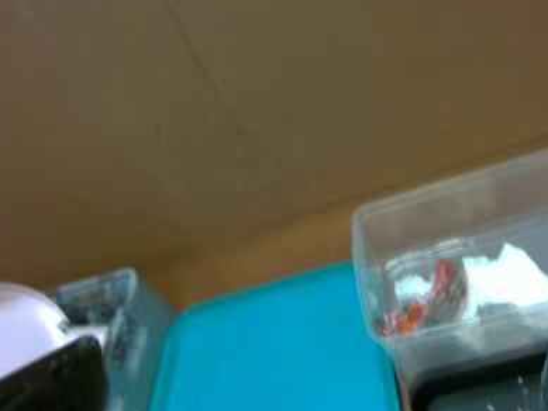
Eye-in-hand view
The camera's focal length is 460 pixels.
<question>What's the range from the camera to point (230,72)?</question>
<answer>57.8 centimetres.</answer>
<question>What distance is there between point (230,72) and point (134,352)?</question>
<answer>37.2 centimetres.</answer>
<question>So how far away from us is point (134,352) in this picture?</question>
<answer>59.8 centimetres.</answer>
